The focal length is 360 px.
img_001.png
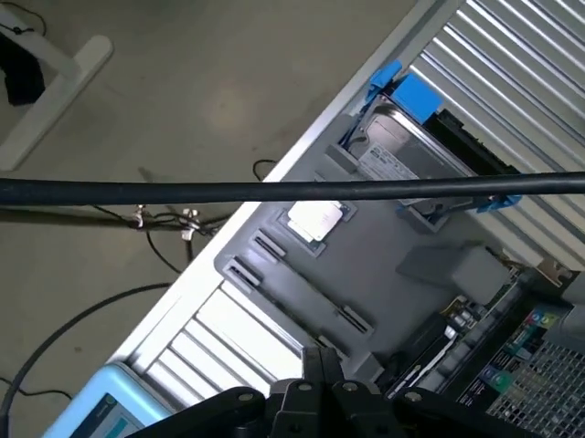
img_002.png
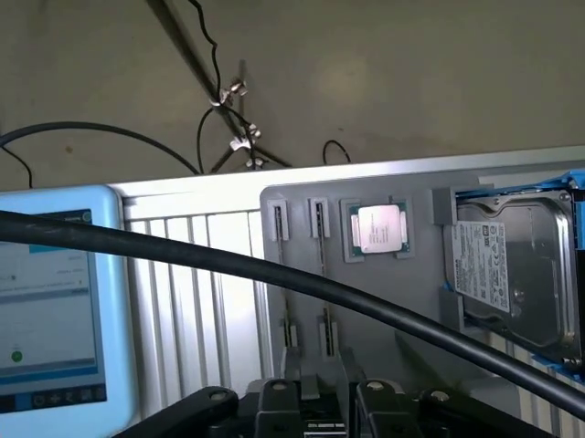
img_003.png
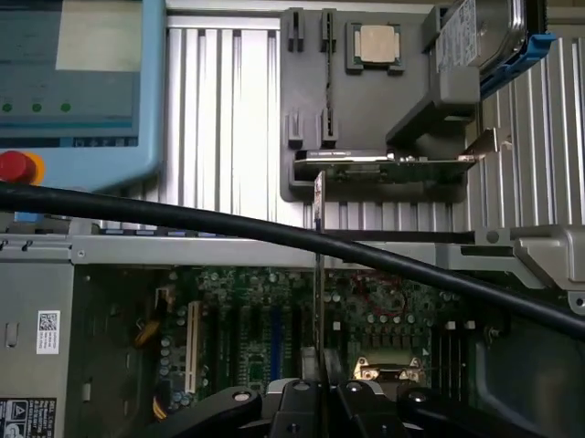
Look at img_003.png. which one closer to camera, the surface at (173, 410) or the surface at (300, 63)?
The surface at (173, 410).
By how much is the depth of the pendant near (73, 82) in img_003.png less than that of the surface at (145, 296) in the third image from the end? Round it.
0.9 metres.
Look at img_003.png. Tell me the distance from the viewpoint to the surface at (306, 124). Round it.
~0.4 metres.
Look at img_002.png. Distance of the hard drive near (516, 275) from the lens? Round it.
~0.2 metres.
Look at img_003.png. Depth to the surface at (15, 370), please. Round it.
~0.2 metres.
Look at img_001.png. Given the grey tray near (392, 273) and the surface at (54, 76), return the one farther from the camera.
The surface at (54, 76).
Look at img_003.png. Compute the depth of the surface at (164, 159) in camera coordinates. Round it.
~0.4 metres.
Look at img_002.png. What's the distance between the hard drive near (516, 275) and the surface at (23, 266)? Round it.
~0.4 metres.
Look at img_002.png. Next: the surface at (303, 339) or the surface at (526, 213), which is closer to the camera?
The surface at (526, 213).
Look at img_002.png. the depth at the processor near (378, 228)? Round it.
~0.3 metres.
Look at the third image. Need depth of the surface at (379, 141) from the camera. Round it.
~0.4 metres.
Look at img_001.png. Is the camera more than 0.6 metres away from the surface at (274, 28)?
Yes.
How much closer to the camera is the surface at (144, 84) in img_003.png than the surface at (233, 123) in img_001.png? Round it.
0.9 metres.
